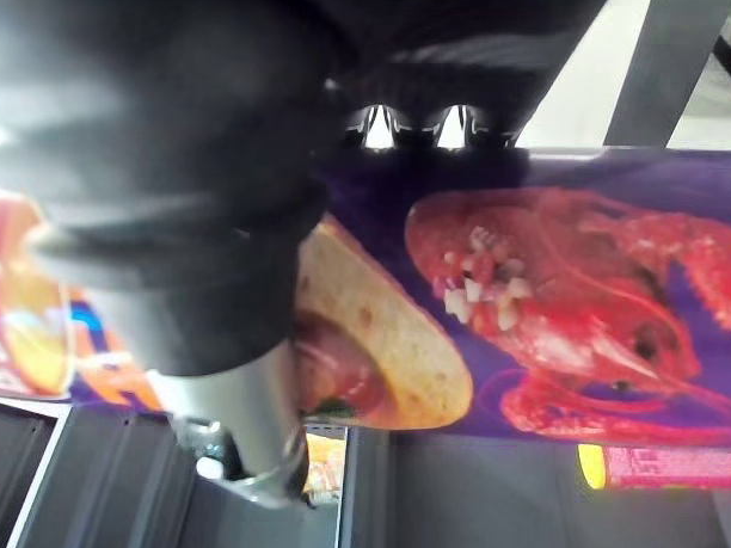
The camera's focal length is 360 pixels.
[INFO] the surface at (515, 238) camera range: 3.0 in
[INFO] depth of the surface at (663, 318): 2.9 in
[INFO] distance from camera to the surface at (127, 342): 2.3 in
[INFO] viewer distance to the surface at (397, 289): 3.1 in
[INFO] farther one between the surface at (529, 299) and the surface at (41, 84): the surface at (529, 299)
